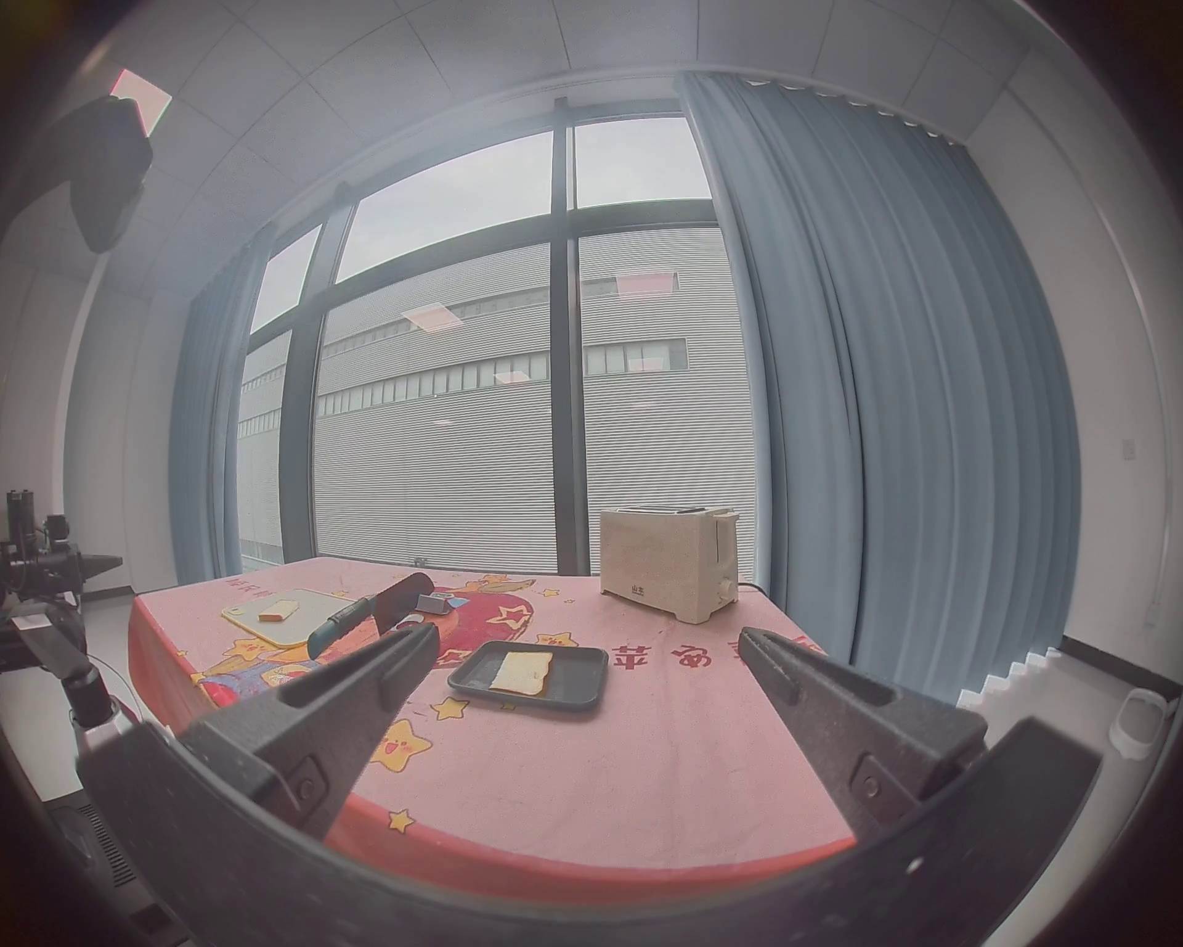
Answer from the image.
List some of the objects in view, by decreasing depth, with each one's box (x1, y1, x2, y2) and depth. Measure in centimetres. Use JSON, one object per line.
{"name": "beige toaster", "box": [600, 507, 738, 624], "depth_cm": 44.7}
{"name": "bread slice", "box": [490, 651, 553, 696], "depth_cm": 30.7}
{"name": "dark gray tray", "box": [448, 641, 608, 711], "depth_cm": 30.6}

